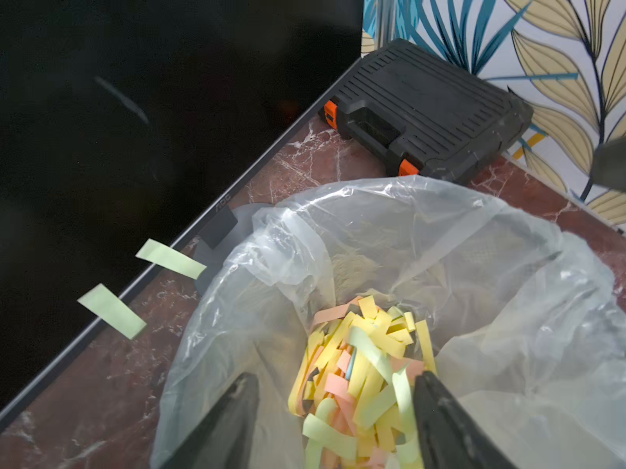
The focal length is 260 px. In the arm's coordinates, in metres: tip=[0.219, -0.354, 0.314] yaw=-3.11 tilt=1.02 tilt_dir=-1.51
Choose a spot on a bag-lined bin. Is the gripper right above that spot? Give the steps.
Bag-lined bin: at (488, 284)
Where the gripper would land: (343, 398)
Gap right in the image: about 0.111 m
Gap up in the image: about 0.066 m
Image right, in the arm's axes = (cos(yaw), sin(yaw)) = (cos(-3.11), sin(-3.11)) = (-1.000, -0.032)
Image up, in the arm's axes = (-sin(yaw), cos(yaw)) = (0.032, -1.000)
Move = gap right * image right + gap up * image up = 0.111 * (-1.000, -0.032) + 0.066 * (0.032, -1.000) = (-0.109, -0.070) m
Target = tip + move = (0.219, -0.354) + (-0.109, -0.070) = (0.110, -0.424) m
Distance to move = sqrt((-0.109)^2 + (-0.070)^2) = 0.130 m
Lined up (within 0.02 m)? 0.130 >= 0.02, so no
